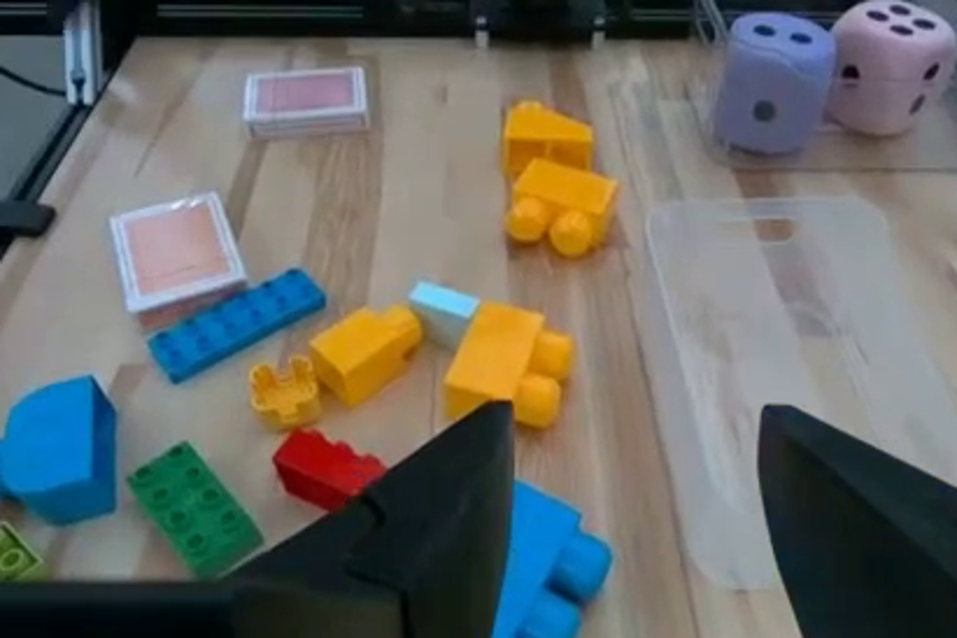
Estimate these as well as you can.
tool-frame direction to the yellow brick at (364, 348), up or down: down
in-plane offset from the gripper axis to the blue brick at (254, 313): 19.5 centimetres left, then 10.5 centimetres down
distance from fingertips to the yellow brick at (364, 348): 32.0 centimetres
